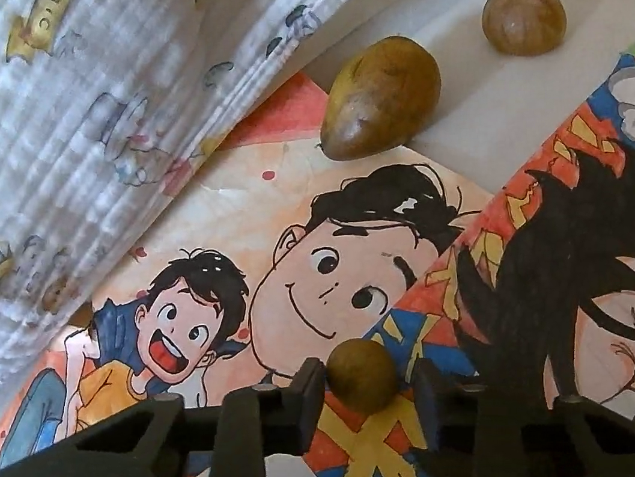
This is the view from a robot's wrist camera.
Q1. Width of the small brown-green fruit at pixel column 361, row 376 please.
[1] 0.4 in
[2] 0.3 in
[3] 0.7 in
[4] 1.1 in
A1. 4

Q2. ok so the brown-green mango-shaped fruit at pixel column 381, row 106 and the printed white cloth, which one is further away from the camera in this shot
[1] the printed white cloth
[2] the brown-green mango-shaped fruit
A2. 2

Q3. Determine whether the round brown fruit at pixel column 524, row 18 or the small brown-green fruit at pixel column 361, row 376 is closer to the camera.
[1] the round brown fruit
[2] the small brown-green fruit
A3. 2

